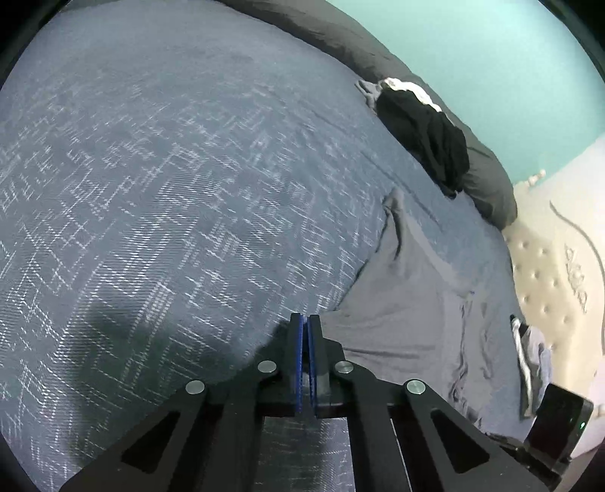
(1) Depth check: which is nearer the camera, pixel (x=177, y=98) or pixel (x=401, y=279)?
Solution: pixel (x=177, y=98)
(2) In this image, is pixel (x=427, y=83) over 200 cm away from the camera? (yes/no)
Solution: no
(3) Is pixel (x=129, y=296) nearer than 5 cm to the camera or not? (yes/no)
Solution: no
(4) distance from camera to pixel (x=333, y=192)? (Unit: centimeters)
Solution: 20.1 cm
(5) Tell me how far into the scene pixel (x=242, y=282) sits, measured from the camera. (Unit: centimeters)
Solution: 12.2 cm
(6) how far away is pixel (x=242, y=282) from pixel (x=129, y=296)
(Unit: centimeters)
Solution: 6.0 cm
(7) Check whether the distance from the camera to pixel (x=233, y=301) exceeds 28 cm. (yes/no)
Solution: no
